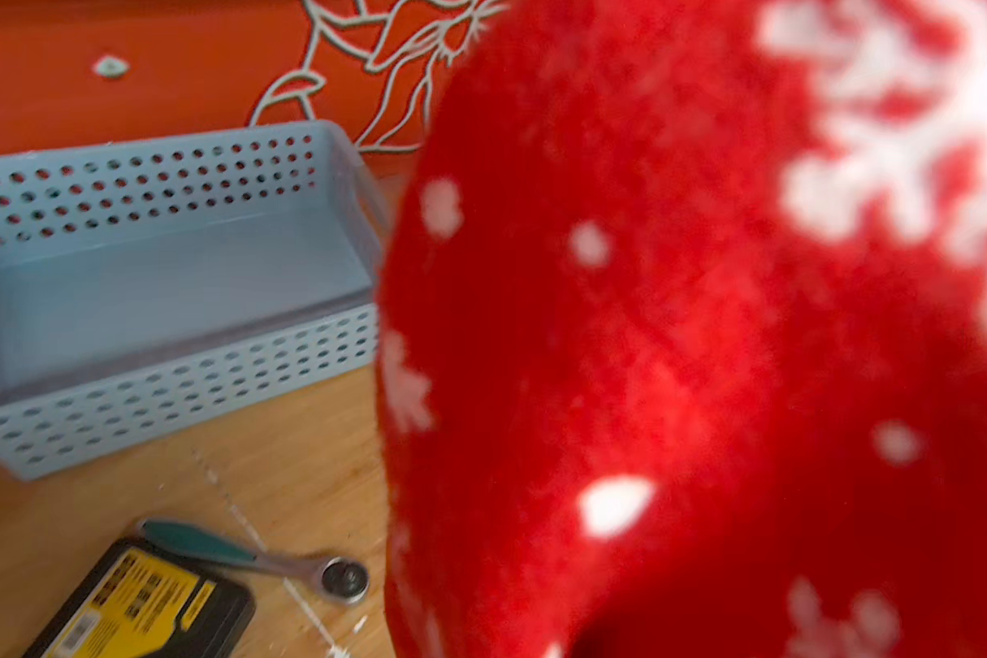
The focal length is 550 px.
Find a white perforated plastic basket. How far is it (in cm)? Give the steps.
Location: (155, 290)
Edges: (130, 143), (163, 433)
Apparent size = sqrt((163 - 130)^2 + (433 - 143)^2) = 292 px
Actual size: about 21.6 cm
Distance from the camera = focal length * actual size / apparent size = 550 * 21.6 / 292 = 40.7 cm
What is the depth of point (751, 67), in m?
0.047
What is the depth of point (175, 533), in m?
0.340
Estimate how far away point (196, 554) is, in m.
0.336
